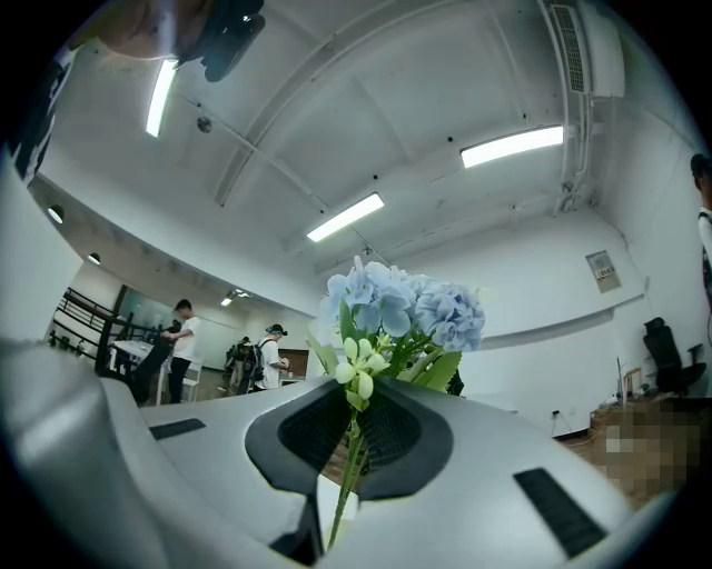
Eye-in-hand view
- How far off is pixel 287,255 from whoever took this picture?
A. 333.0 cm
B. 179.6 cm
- A.
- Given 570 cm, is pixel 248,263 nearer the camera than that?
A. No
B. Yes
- B.
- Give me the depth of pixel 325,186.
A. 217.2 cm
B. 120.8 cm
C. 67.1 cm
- A.
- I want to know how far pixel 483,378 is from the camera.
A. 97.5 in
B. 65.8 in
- B.
